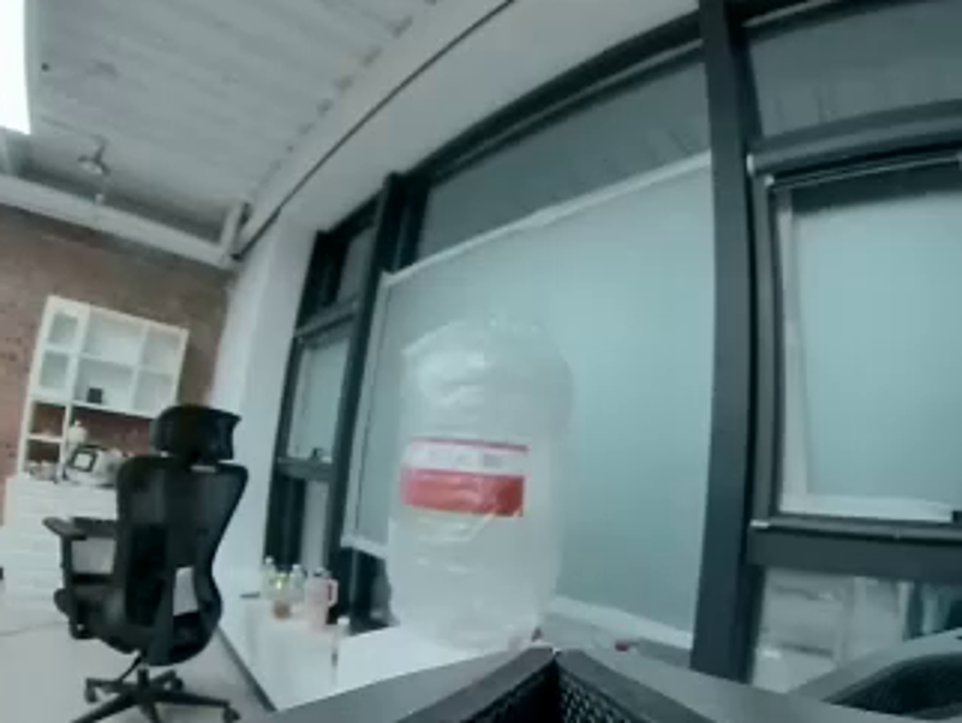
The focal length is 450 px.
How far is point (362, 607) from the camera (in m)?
1.922
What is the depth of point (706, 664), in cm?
79.8
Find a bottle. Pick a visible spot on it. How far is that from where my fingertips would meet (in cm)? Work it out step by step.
Where the fingertips would meet: at (574, 635), depth ≈ 11.0 cm
Bottle: at (464, 521), depth ≈ 59.1 cm
Forward = object depth - fingertip depth = 59.1 - 11.0 = 48.1 cm
Right of the fingertips ≈ -11.4 cm
Down from the fingertips ≈ 7.2 cm
Distance = √(forward² + right² + down²) = √(48.1² + (-11.4)² + 7.2²) = 50.0 cm
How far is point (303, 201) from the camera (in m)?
2.449
